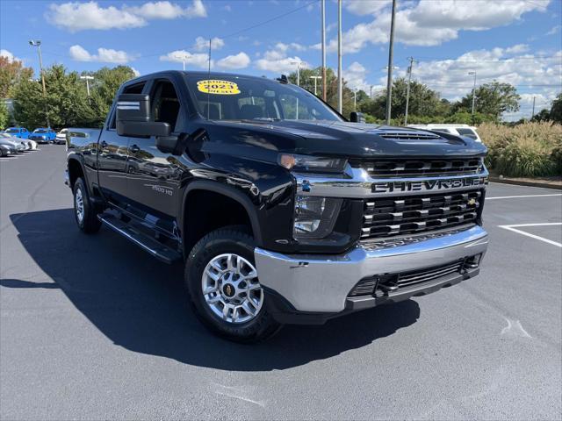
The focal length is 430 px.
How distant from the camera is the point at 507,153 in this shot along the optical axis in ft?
53.0

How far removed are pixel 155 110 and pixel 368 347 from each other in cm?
291

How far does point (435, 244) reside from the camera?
111 inches

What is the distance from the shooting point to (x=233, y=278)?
3010 millimetres

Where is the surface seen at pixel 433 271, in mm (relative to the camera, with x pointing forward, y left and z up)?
(2891, -1028, -412)

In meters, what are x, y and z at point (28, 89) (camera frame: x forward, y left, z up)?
(54.50, 32.11, 15.47)

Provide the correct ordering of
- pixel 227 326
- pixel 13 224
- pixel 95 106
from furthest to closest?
pixel 95 106 → pixel 13 224 → pixel 227 326

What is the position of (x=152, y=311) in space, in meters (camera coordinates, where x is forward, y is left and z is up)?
(3.73, 1.12, -0.88)

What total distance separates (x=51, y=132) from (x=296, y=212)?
51.5m

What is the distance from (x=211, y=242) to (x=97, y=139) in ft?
10.4

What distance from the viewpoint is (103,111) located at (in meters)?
49.7

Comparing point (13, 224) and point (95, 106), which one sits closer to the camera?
point (13, 224)

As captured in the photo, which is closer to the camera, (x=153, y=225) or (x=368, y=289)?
(x=368, y=289)

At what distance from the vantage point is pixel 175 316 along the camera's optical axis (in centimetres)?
365

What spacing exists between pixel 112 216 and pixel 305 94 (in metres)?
2.73

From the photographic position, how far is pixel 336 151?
8.20 ft

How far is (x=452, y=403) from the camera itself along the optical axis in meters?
2.54

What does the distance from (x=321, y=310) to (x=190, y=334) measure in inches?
50.9

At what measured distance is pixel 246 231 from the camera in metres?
2.92

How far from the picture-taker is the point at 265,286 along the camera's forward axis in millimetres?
2611

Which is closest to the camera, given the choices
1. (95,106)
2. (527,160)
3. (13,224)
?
(13,224)

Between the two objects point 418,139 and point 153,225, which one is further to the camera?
point 153,225

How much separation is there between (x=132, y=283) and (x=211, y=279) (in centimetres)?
160
